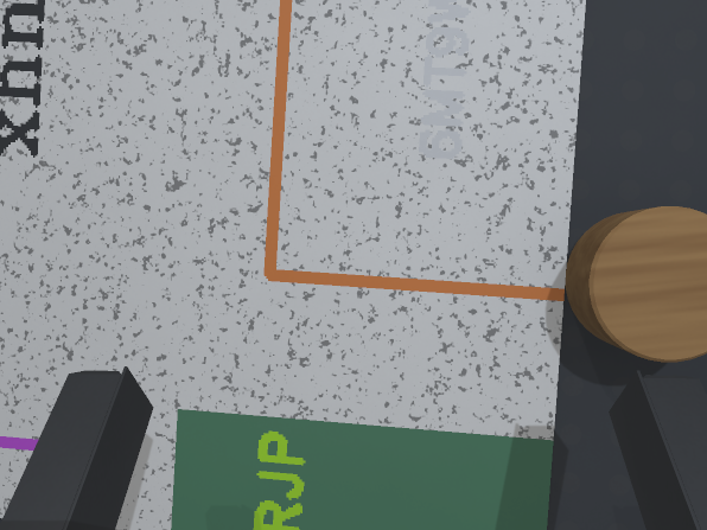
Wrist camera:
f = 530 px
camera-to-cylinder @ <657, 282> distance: 0.14 meters
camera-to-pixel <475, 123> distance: 0.16 meters
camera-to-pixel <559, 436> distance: 0.16 meters
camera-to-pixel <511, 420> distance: 0.16 meters
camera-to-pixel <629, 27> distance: 0.15 meters
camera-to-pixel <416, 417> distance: 0.16 meters
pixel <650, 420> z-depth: 0.11 meters
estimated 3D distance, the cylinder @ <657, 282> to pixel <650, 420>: 0.04 meters
